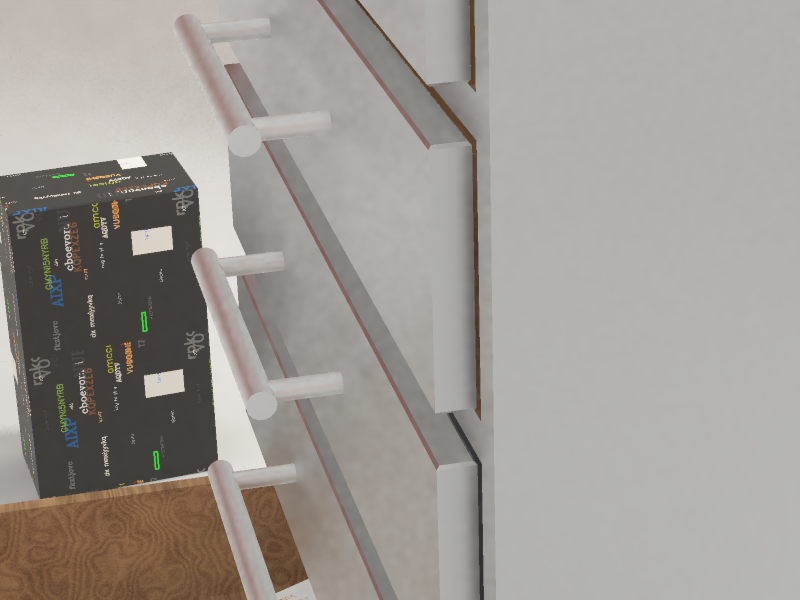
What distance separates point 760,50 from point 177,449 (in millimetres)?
691

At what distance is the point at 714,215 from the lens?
0.558 metres

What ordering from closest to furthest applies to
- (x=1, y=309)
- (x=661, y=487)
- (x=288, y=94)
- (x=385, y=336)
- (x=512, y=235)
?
(x=512, y=235) < (x=661, y=487) < (x=385, y=336) < (x=288, y=94) < (x=1, y=309)

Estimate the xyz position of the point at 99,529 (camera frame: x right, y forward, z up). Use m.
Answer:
(-0.145, 1.010, -0.111)

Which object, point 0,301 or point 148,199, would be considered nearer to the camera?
point 148,199

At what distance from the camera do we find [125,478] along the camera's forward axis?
46.31 inches

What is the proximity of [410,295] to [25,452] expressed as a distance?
2.124 feet

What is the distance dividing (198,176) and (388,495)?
0.986 metres

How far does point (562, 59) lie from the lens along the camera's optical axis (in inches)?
20.85

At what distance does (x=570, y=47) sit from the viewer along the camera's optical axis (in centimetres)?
52.9

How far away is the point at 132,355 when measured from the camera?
114.9 centimetres

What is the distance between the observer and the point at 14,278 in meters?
1.111

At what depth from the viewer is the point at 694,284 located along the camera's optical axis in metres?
0.564

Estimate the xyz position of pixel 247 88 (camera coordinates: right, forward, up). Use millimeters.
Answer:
(-66, 910, 92)

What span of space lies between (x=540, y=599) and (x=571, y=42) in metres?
0.164

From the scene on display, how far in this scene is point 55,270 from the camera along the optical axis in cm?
111.5
